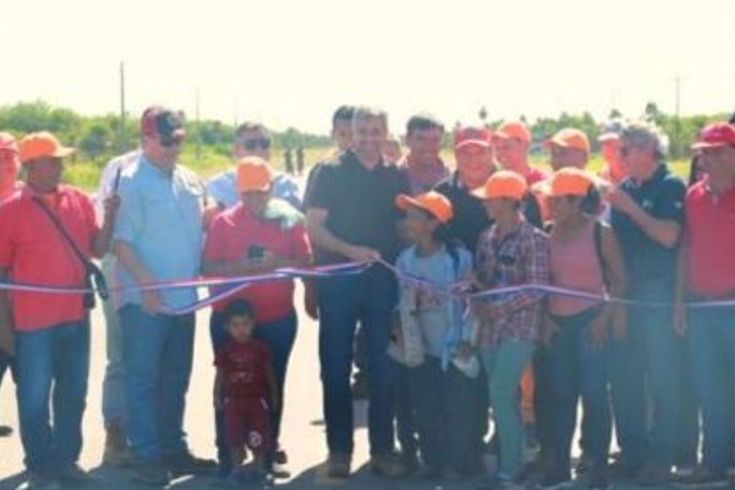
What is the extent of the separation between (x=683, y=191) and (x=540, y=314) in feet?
3.63

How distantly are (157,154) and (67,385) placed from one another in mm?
1469

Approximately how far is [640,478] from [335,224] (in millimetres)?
2319

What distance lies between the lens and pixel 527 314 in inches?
361

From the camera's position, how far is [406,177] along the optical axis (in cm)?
970

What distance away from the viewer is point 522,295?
918cm

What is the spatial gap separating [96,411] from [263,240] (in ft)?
9.50

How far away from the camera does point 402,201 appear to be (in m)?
9.43

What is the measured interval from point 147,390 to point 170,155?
1.41 meters

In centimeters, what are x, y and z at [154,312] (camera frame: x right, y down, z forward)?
(-127, 41, 951)

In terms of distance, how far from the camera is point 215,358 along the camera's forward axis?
9417 mm

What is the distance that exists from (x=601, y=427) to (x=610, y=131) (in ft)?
9.17

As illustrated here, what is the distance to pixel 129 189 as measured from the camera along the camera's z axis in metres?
9.51

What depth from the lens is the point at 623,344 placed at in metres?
9.43

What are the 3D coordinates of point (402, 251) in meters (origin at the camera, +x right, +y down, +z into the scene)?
(0.21, 0.04, 9.68)

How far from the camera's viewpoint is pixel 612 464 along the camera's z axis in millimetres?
9754

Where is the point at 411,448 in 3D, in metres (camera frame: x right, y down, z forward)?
(0.26, 1.21, 9.55)

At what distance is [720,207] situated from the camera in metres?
9.11
